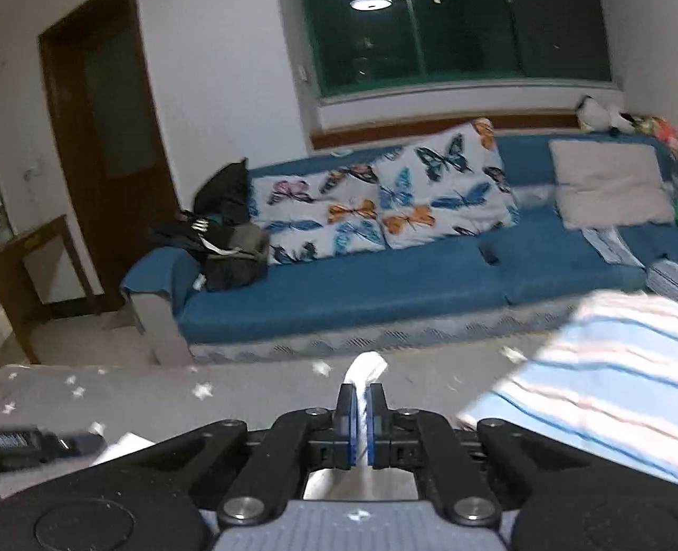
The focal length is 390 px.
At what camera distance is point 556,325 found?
3.689ft

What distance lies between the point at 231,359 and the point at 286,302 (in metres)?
0.278

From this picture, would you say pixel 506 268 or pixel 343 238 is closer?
pixel 506 268

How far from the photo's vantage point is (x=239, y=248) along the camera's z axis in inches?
57.70

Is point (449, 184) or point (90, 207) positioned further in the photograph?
point (90, 207)

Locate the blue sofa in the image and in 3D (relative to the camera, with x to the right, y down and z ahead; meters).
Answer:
(359, 292), at (0.065, 0.054, 1.255)

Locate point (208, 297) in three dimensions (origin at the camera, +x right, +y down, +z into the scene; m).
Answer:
(-0.480, 0.076, 1.398)

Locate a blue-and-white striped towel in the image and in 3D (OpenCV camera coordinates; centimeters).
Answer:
(628, 382), at (20.6, 7.3, 21.7)

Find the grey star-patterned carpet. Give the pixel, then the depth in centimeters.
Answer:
(254,398), 38.2 centimeters

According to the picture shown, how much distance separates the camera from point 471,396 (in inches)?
12.74

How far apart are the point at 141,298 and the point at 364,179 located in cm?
100.3

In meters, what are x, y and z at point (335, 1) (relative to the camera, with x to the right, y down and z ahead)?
(-0.043, -1.701, 2.012)

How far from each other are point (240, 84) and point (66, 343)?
74.44 inches

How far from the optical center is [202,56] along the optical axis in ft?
5.464

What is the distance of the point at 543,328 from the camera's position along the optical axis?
3.714 ft

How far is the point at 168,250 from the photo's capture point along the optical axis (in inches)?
55.38

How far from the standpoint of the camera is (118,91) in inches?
73.68

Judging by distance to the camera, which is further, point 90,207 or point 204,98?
point 90,207

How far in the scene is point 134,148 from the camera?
1995 millimetres

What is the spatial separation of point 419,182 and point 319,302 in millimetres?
698
